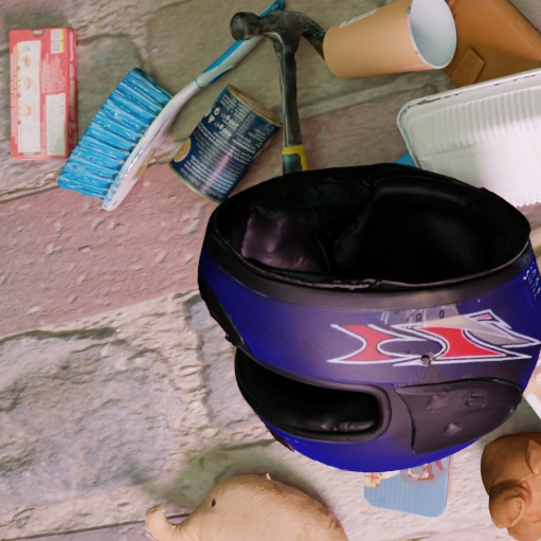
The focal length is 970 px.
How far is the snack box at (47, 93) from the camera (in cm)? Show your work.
Opposite edges: (42, 28), (44, 159)
Physical size ~ 15.4 cm
Apparent size = sqrt((44 - 42)**2 + (159 - 28)**2) = 131 px
Depth = focal length * physical size / apparent size = 970 * 15.4 / 131 = 114.0 cm
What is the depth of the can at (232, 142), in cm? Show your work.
Opposite edges: (257, 101), (192, 189)
Physical size ~ 11.9 cm
Apparent size = sqrt((257 - 192)**2 + (189 - 101)**2) = 109 px
Depth = focal length * physical size / apparent size = 970 * 11.9 / 109 = 105.9 cm
